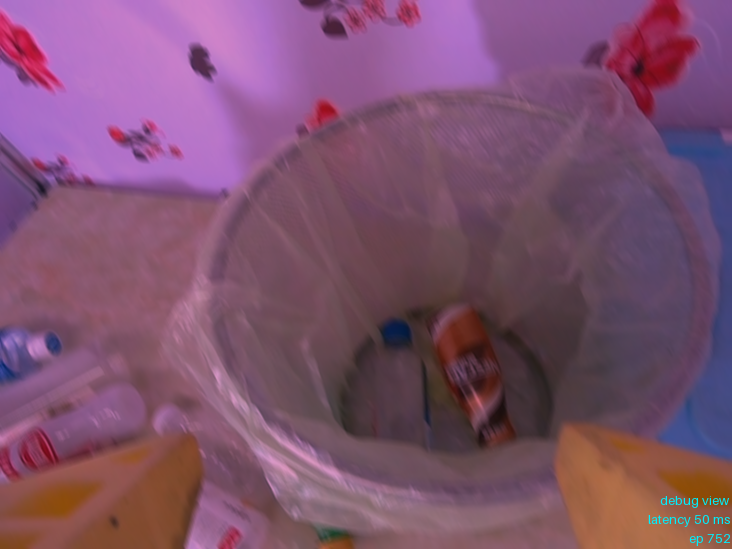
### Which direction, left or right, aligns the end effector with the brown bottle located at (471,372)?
right

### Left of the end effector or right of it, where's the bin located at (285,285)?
left

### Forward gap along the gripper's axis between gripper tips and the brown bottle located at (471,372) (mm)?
283

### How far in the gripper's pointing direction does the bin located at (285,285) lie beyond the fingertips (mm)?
212

